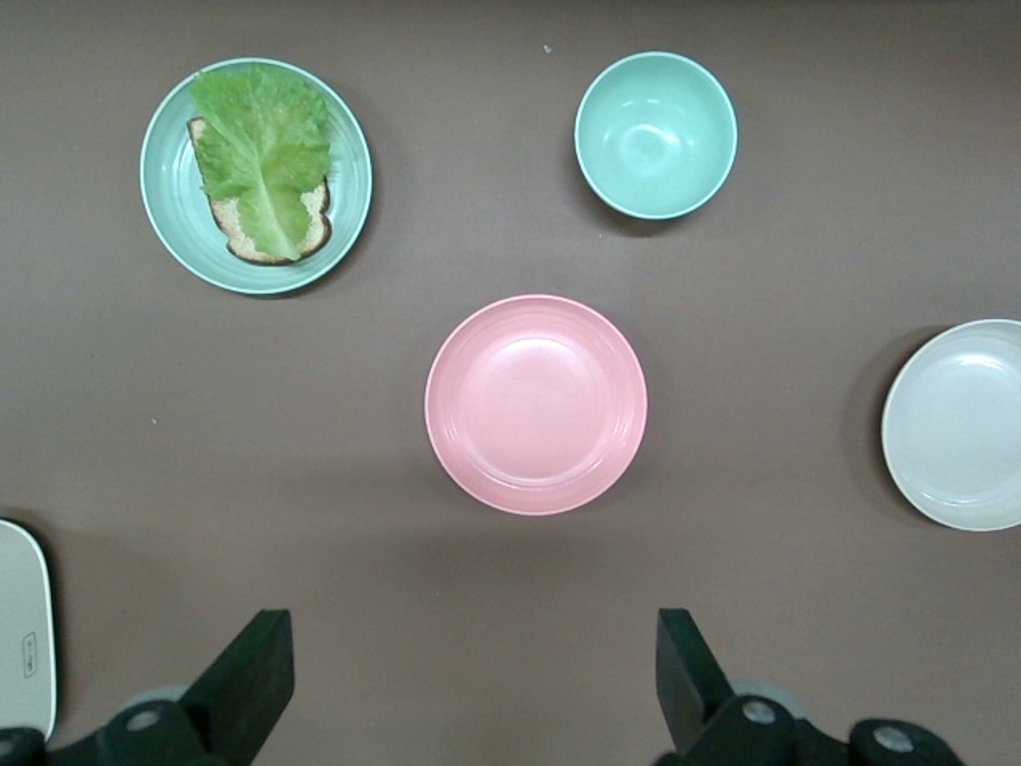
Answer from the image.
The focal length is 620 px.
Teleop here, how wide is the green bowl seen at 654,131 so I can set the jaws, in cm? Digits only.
13.5
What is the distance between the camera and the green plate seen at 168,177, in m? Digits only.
0.539
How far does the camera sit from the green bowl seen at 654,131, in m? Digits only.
0.545
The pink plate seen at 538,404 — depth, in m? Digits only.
0.573
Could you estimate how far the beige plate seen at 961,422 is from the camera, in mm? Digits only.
570
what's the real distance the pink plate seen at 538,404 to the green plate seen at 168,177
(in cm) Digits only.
38.4
